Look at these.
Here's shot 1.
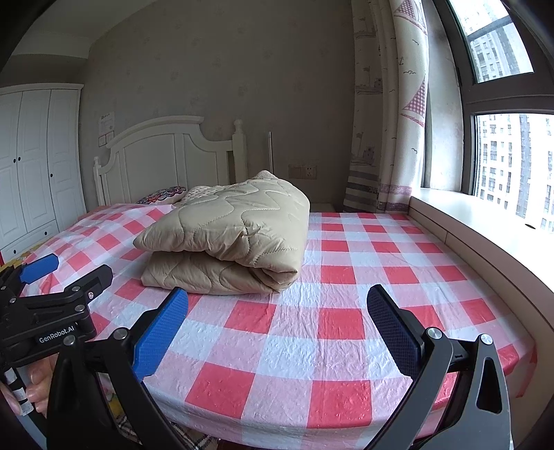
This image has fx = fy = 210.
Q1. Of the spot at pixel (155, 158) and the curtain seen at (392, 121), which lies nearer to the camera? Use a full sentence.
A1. Between the spot at pixel (155, 158) and the curtain seen at (392, 121), the lens is nearest to the curtain seen at (392, 121).

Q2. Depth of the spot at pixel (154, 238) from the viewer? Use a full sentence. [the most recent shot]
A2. The camera is separated from the spot at pixel (154, 238) by 27 cm.

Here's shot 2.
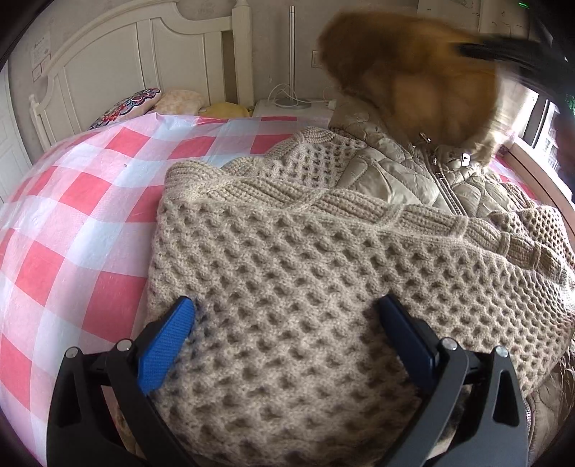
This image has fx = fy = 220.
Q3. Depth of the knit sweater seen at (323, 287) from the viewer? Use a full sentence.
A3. From where the picture was taken, the knit sweater seen at (323, 287) is about 10 cm away.

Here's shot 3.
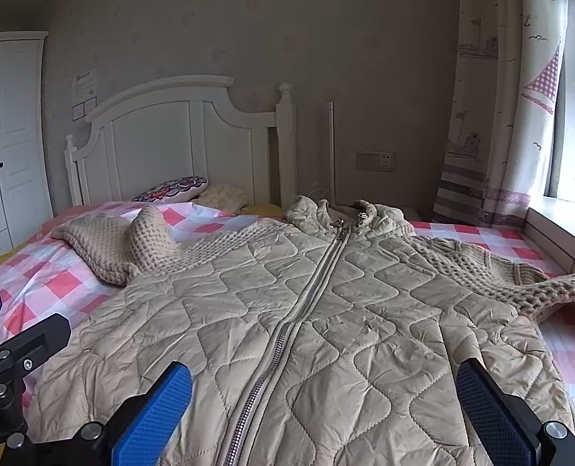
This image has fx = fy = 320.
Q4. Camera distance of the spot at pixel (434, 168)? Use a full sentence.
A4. The spot at pixel (434, 168) is at a depth of 124 cm.

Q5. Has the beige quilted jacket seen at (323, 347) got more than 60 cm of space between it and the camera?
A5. no

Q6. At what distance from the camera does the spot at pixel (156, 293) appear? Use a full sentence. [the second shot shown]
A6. The camera's distance to the spot at pixel (156, 293) comes out to 10 cm.

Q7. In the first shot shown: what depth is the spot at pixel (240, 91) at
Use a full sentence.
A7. The camera depth at the spot at pixel (240, 91) is 116 cm.

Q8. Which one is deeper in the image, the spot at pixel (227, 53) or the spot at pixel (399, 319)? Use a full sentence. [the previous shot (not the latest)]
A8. Of the spot at pixel (399, 319) and the spot at pixel (227, 53), the more remote from the camera is the spot at pixel (227, 53).

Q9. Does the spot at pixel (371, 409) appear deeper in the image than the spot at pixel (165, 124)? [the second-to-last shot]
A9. no

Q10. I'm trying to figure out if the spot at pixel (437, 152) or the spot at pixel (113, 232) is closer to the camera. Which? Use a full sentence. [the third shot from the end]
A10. When the spot at pixel (437, 152) and the spot at pixel (113, 232) are compared by distance to the camera, the closer is the spot at pixel (113, 232).

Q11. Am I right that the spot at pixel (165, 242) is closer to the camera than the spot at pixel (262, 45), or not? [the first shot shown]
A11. yes

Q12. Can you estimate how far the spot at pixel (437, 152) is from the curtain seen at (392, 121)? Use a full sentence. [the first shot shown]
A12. A straight line from the curtain seen at (392, 121) to the spot at pixel (437, 152) would be 36 cm long.

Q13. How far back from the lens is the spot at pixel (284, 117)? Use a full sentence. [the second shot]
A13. From the lens, the spot at pixel (284, 117) is about 32 cm away.

